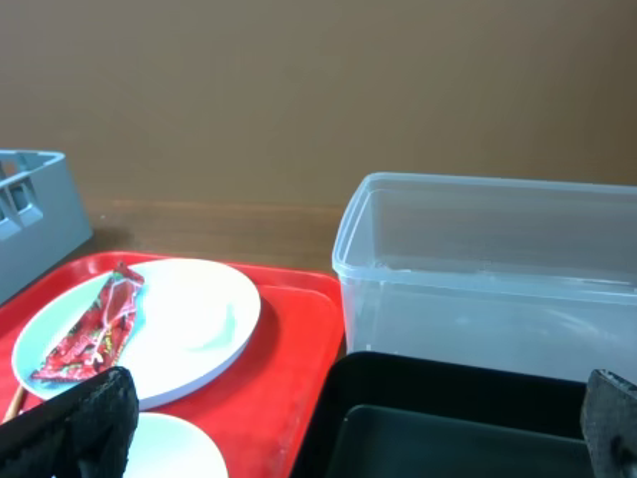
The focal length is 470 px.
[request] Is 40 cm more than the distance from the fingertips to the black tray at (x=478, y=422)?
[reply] Yes.
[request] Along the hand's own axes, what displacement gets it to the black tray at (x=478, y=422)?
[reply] 7.9 cm to the right / 18.0 cm down / 15.4 cm forward.
